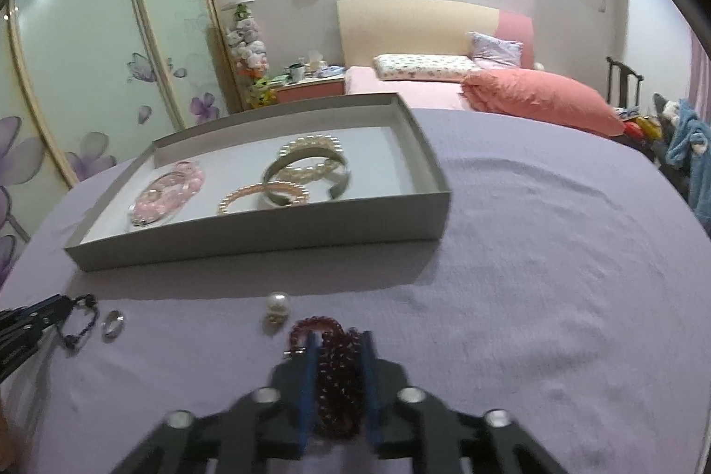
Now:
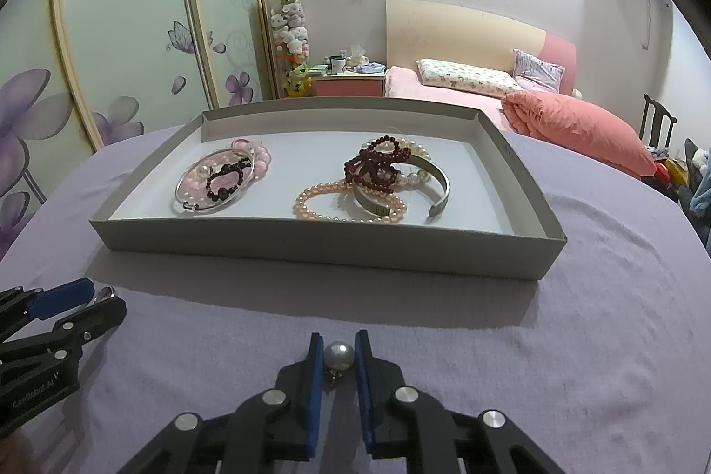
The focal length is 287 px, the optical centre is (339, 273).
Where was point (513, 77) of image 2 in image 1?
[472, 59]
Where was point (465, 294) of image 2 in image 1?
[356, 261]
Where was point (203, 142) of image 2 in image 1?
[155, 168]
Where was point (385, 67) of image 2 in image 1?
[343, 69]
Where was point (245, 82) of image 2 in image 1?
[209, 102]
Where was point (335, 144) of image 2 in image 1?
[260, 152]
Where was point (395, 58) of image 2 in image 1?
[353, 58]
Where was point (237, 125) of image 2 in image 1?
[182, 149]
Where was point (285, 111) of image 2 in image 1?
[221, 129]
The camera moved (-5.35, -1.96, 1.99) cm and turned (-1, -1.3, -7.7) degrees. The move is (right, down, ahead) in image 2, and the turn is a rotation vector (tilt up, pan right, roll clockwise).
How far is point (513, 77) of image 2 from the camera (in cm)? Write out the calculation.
Match in image 1: (472, 59)
Lens distortion: too large to triangulate
Depth by eye ≈ 134.8 cm
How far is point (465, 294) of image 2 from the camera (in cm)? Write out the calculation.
Match in image 1: (356, 261)
Lens distortion: too large to triangulate
Depth by eye ≈ 14.3 cm
